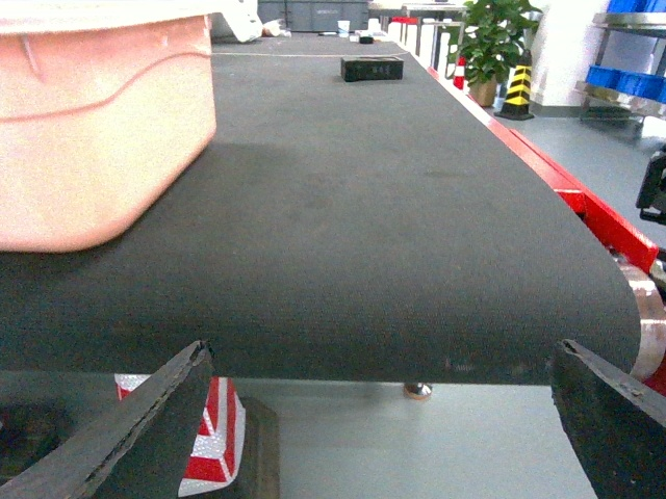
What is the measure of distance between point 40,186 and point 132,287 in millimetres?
78

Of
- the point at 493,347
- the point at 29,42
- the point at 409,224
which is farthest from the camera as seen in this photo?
the point at 409,224

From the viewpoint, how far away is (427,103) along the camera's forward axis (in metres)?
0.747

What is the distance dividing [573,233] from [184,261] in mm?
289

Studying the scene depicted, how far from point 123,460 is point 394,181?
1.203ft

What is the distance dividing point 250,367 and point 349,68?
32.69 inches

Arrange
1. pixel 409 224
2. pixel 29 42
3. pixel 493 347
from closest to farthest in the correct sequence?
1. pixel 29 42
2. pixel 493 347
3. pixel 409 224

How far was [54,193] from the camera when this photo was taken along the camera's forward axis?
0.804 ft

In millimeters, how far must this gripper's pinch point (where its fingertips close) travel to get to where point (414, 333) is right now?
161

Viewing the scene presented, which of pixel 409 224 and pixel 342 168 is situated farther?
pixel 342 168

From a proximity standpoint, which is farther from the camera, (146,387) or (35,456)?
(35,456)

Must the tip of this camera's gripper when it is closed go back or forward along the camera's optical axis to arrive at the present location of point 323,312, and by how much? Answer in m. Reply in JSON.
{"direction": "forward", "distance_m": 0.159}

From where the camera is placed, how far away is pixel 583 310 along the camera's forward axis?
25.9 cm

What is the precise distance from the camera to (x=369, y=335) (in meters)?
0.255

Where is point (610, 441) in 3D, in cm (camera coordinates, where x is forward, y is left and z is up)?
(8.0, -5.2, -3.6)

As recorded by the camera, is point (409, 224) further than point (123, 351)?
Yes

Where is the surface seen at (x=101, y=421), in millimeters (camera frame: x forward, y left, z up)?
(74, 43, -29)

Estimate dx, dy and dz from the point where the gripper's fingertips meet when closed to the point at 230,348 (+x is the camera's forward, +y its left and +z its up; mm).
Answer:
(157, 77, -34)

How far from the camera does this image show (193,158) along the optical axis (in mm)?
424

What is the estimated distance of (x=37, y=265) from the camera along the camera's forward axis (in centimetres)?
28.1

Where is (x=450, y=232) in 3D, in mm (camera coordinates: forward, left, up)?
(317, -83, 19)

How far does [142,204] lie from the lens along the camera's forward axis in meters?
0.313

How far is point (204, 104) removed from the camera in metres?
0.443

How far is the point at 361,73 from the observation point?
94.5 cm

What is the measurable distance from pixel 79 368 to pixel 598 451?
0.985 ft

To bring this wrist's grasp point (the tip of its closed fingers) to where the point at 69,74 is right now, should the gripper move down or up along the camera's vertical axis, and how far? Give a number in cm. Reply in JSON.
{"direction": "up", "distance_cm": 12.1}

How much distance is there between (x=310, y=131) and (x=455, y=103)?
0.323m
